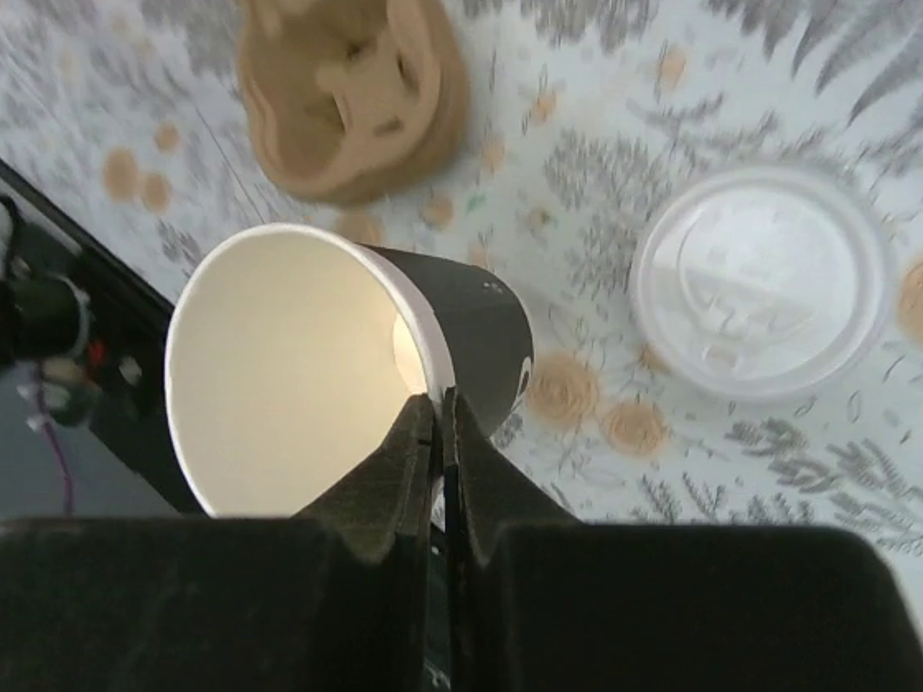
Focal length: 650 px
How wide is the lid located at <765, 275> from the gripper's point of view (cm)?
Approximately 9.0 cm
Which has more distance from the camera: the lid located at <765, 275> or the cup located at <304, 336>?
The lid
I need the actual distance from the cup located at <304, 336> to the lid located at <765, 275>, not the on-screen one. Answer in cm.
Approximately 17.6 cm
